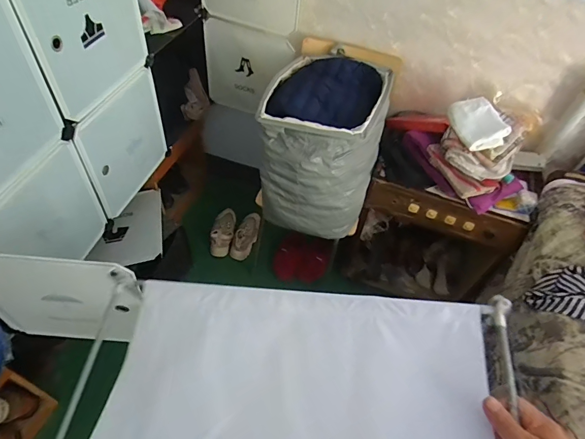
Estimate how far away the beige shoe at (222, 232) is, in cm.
174.8
